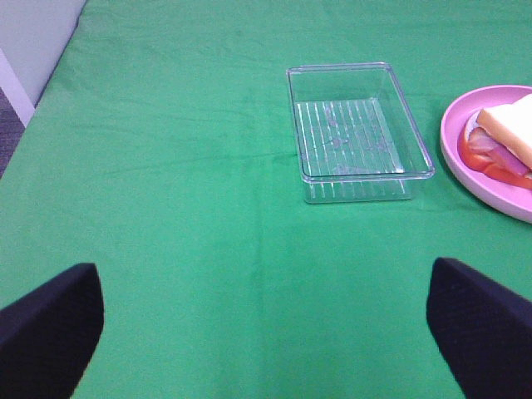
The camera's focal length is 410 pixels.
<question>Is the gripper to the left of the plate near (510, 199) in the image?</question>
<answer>Yep</answer>
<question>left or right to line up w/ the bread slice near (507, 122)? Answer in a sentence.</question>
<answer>The bread slice near (507, 122) is positioned to the gripper's right.</answer>
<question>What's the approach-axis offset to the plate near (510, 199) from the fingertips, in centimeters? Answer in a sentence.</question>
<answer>Projected onto the approach axis, the distance from the fingertips to the plate near (510, 199) comes to 29.9 cm.</answer>
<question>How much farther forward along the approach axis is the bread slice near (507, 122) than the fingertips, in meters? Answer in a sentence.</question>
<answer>Along where the gripper points, the separation between its tips and the bread slice near (507, 122) is 0.321 m.</answer>
